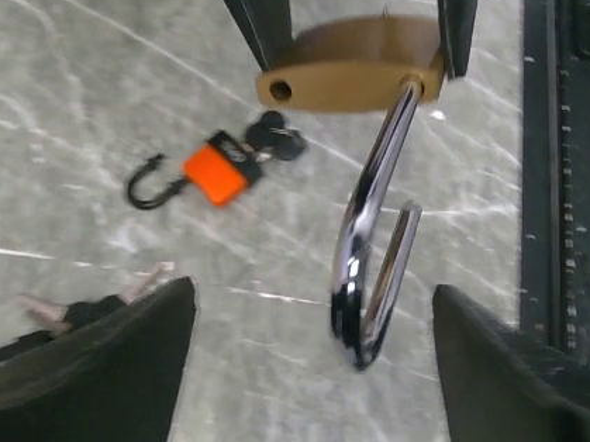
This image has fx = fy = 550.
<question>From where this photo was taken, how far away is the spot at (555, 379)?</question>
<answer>81 mm</answer>
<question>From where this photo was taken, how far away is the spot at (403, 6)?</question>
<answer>485 mm</answer>
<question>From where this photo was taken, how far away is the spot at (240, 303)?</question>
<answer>380 mm</answer>
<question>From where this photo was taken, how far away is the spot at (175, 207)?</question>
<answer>400 mm</answer>
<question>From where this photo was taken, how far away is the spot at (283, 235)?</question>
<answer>400 mm</answer>
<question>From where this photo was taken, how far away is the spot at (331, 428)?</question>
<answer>357 mm</answer>
